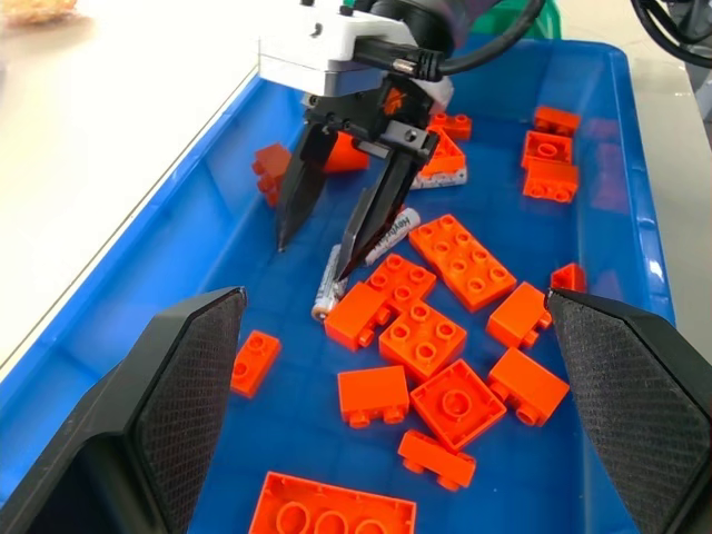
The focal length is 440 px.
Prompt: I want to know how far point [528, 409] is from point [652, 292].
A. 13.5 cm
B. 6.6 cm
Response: B.

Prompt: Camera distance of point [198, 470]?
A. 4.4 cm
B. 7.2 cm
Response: B.

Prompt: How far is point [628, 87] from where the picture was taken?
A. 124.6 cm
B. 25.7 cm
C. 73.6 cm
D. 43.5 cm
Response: B.

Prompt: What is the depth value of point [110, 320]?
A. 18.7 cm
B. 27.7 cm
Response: A.

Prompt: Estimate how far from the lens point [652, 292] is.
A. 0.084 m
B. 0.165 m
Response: B.

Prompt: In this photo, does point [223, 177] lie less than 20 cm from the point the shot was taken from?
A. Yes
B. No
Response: B.

